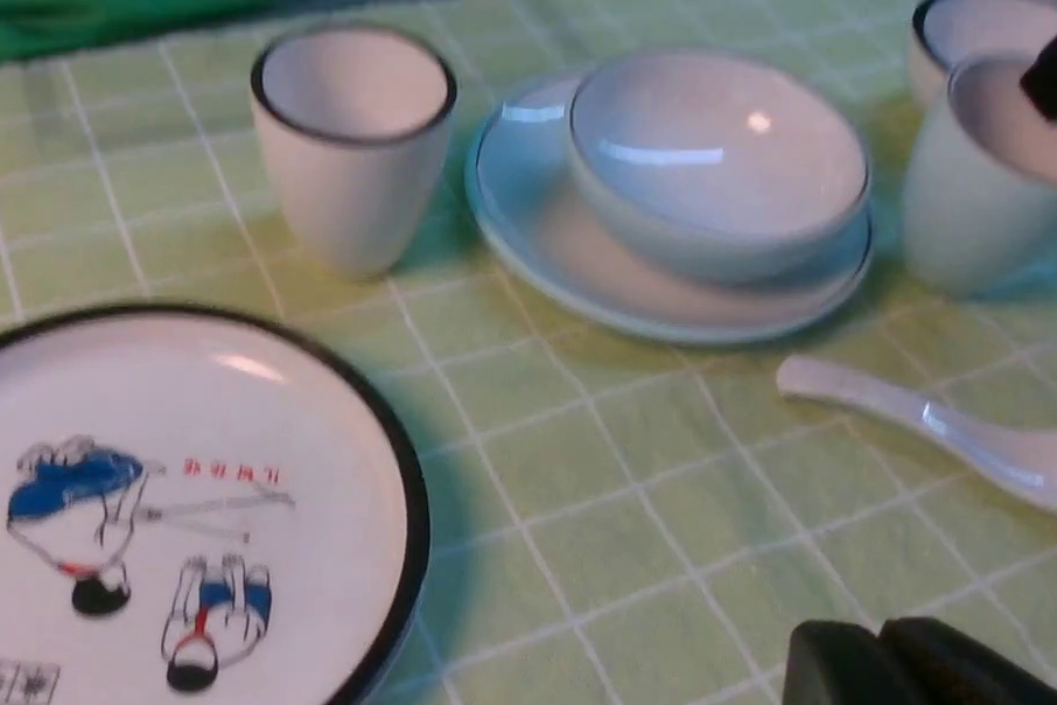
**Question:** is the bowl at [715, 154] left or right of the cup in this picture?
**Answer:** right

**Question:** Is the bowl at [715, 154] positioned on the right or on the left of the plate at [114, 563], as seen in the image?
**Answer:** right

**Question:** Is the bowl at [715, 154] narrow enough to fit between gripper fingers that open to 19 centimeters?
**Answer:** yes

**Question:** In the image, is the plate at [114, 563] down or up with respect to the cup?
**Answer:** down

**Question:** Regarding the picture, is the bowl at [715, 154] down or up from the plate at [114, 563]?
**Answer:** up

